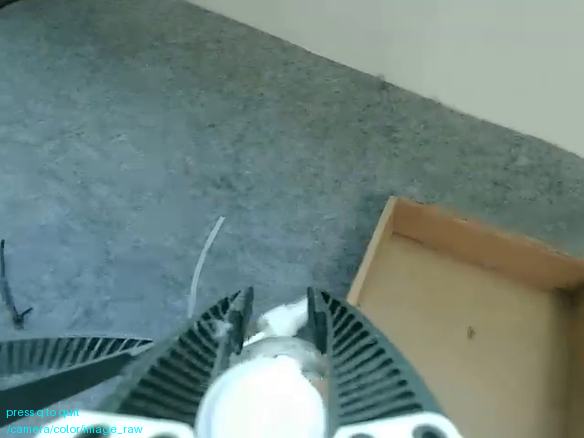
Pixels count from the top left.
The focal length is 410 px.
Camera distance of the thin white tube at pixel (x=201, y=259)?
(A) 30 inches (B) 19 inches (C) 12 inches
(C)
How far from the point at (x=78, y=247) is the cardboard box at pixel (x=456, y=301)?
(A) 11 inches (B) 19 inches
(A)
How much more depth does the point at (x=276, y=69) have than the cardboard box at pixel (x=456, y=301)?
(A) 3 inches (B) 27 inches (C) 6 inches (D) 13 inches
(C)
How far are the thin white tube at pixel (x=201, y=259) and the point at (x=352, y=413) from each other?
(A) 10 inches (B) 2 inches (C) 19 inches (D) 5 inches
(A)
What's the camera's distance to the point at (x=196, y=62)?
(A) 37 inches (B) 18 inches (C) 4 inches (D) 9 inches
(B)
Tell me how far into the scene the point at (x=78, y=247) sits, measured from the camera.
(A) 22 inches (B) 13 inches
(B)
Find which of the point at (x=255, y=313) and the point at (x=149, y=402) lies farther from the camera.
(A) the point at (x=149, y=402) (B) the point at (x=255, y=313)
(B)
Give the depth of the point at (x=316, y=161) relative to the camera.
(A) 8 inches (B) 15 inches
(B)
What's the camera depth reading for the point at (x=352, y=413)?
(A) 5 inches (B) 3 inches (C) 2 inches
(B)
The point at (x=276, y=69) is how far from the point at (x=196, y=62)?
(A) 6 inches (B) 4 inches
(B)
